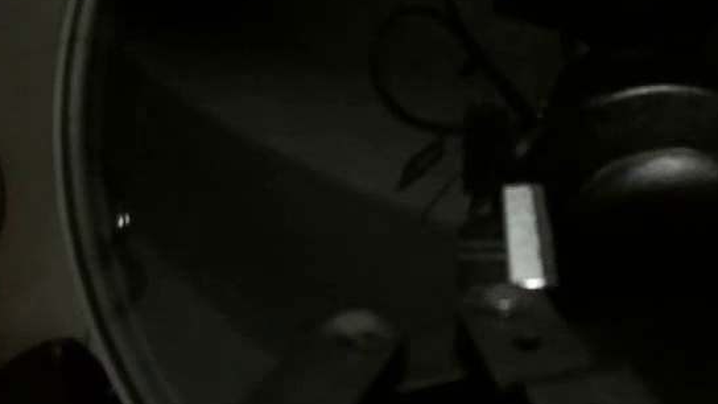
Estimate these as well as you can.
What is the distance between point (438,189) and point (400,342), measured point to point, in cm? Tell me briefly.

A straight line from point (438,189) to point (400,342) would be 18.3 cm long.

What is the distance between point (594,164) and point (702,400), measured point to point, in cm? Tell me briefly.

A straight line from point (594,164) to point (702,400) would be 4.4 cm long.

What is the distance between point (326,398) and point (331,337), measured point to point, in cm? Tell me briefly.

A straight line from point (326,398) to point (331,337) would be 1.1 cm long.

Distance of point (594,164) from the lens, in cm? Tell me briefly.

The z-distance from the camera to point (594,164) is 15.9 cm.

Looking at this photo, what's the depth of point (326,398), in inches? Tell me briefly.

The camera sees point (326,398) at a depth of 4.2 in.

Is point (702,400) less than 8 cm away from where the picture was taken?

No.

